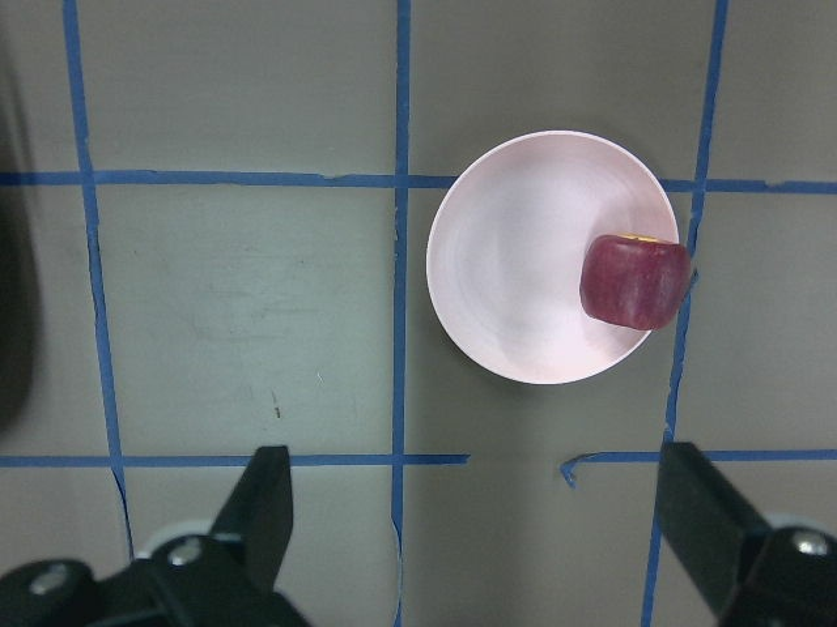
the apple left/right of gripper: right
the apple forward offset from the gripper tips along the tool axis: 28 centimetres
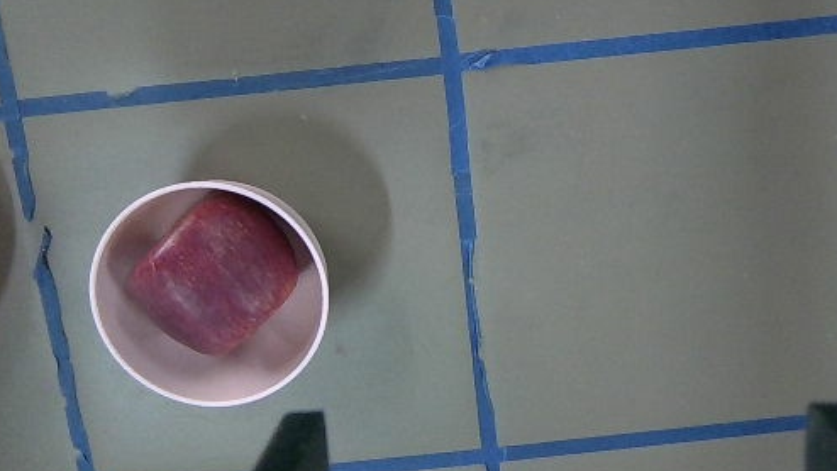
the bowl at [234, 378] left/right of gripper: left
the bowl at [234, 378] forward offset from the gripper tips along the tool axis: 24 centimetres
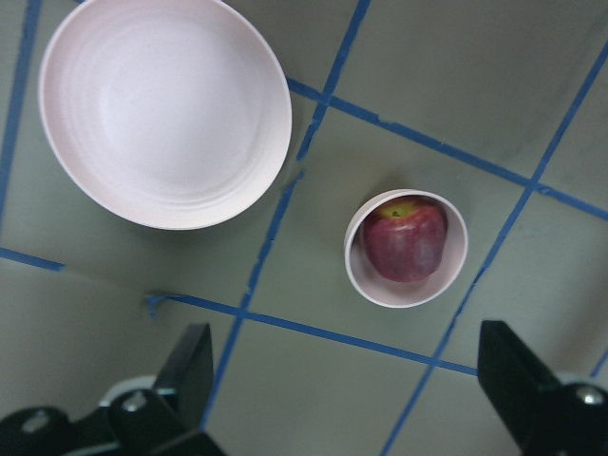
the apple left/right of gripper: right
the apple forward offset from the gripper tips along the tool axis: 25 centimetres
